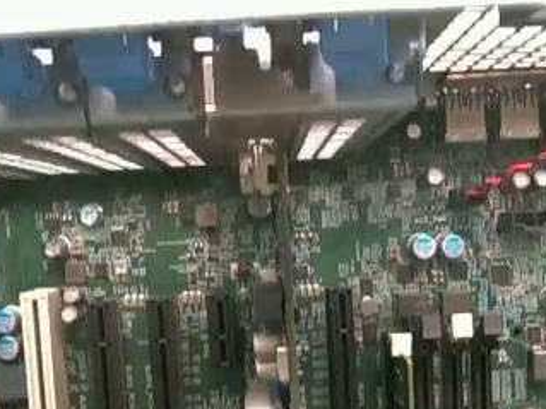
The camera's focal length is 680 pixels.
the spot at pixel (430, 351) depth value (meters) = 0.22
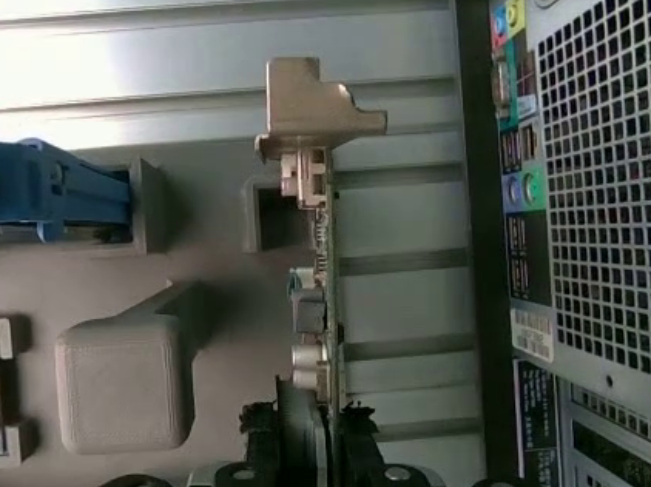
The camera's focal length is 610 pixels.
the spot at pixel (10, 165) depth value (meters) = 0.12
